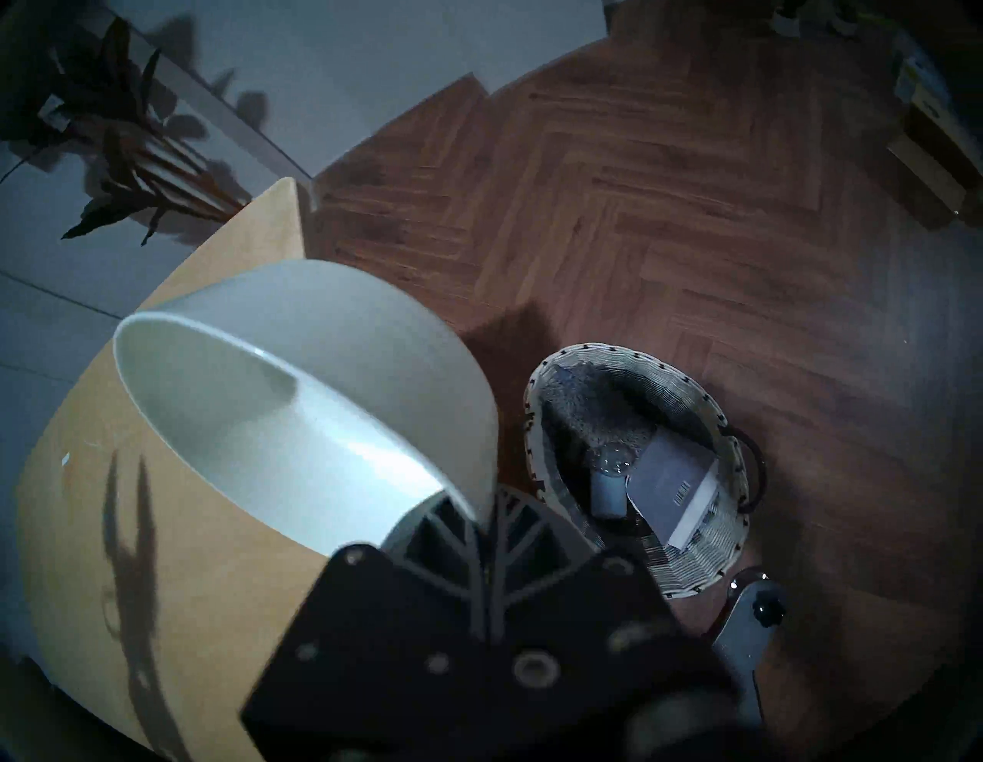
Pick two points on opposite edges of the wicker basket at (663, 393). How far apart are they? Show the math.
True size ≈ 39.9 cm
Opposite edges: (530, 378), (745, 537)
Size in pixels = √((745 − 530)² + (537 − 378)²) = 267 px
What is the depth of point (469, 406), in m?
0.11
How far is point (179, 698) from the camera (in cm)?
24.4
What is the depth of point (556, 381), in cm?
65.4
